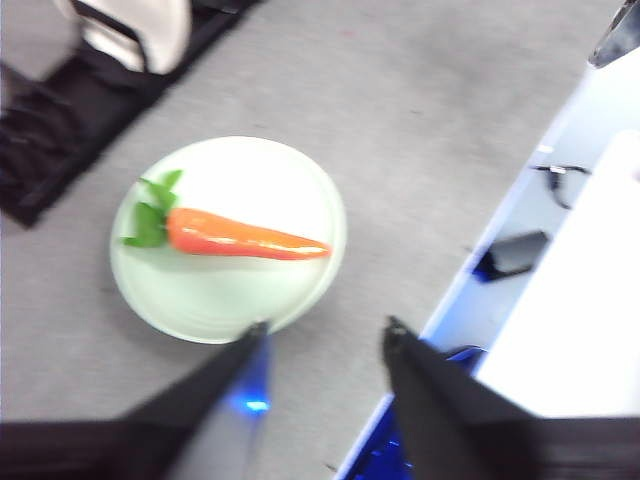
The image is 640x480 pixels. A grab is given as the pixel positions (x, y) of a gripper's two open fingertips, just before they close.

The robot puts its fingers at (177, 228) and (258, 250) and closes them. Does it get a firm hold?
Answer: No

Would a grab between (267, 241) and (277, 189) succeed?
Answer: No

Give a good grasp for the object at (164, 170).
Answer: [[223, 269], [238, 213]]

